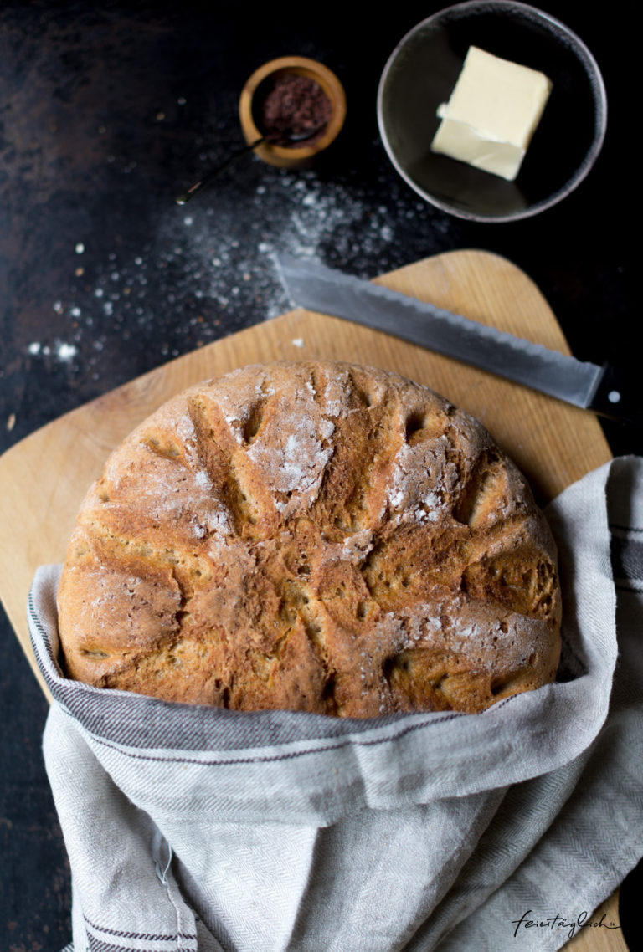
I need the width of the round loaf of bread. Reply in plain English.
Measured across, the round loaf of bread comes to 22.1 cm.

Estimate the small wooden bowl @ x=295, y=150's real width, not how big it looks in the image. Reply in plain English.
The small wooden bowl @ x=295, y=150 is roughly 6.2 cm across.

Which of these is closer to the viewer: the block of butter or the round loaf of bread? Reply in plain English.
Of the two, the block of butter and the round loaf of bread, the one nearest the camera is the round loaf of bread.

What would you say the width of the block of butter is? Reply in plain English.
The real-world width of the block of butter is close to 6.2 cm.

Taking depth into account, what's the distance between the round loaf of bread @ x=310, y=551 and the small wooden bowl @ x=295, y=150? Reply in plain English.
Between the round loaf of bread @ x=310, y=551 and the small wooden bowl @ x=295, y=150, the distance is 26.3 cm.

